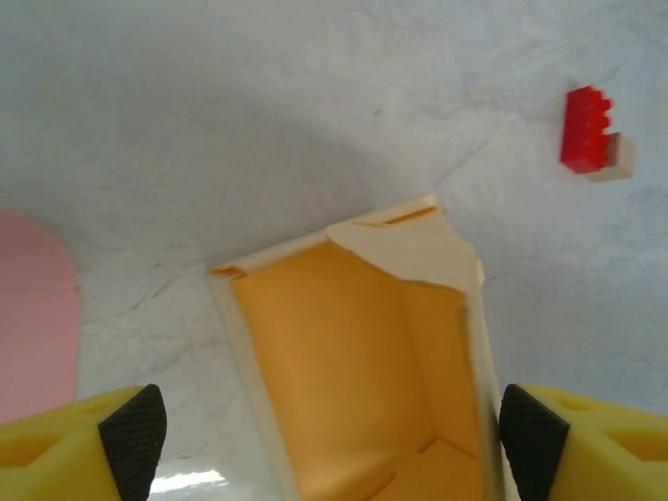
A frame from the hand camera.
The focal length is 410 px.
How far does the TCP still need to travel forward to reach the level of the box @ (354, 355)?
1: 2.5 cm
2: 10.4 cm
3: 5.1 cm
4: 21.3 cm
2
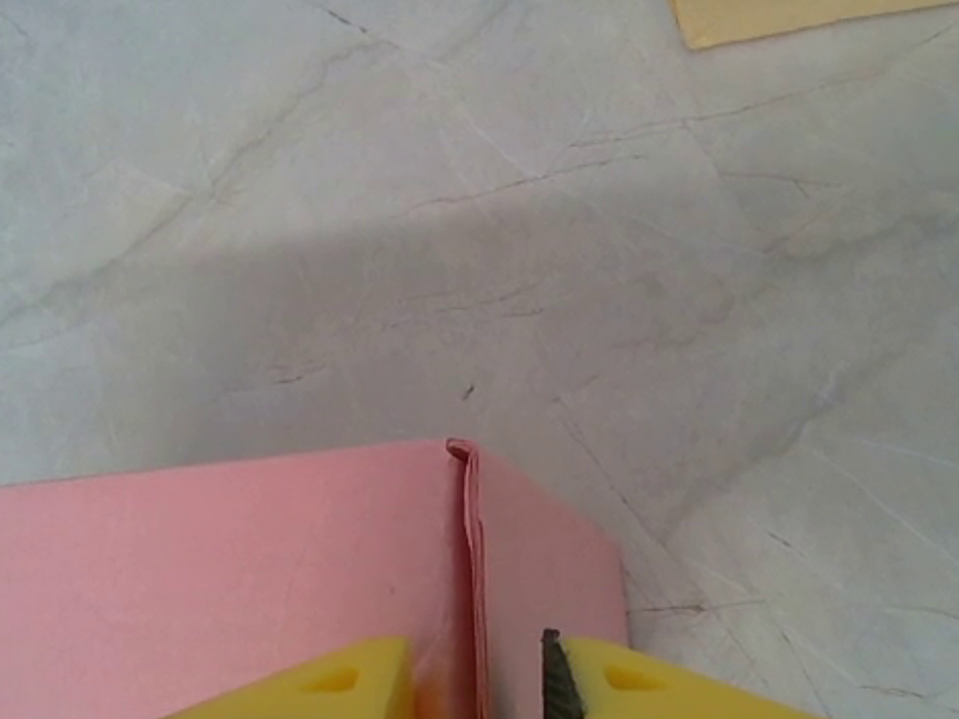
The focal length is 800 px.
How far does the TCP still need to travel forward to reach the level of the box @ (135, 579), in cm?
2.1 cm
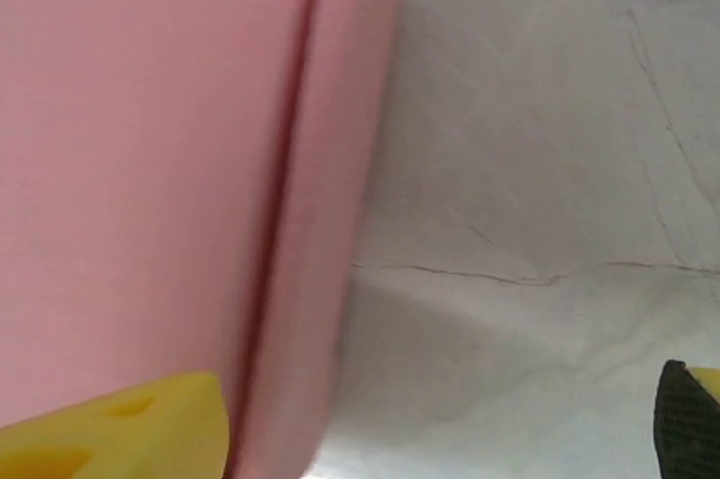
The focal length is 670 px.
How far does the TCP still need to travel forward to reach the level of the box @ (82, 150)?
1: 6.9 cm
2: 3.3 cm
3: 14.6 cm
2
